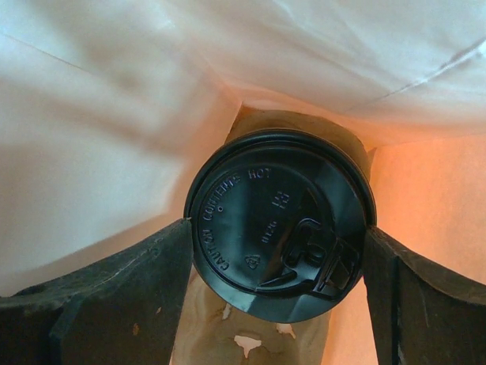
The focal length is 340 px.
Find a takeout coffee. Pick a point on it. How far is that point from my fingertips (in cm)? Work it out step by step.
Where the fingertips would meet: at (276, 229), depth ≈ 14.9 cm
Takeout coffee: at (278, 214), depth ≈ 14.3 cm
Forward = object depth − fingertip depth = 14.3 − 14.9 = -0.6 cm
Right of the fingertips ≈ 0.1 cm
Down from the fingertips ≈ -0.7 cm
Straight-line distance = √(forward² + right² + down²) = √((-0.6)² + 0.1² + (-0.7)²) = 0.9 cm
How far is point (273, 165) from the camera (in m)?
0.140
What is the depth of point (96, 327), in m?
0.078
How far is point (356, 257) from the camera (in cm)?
14.3
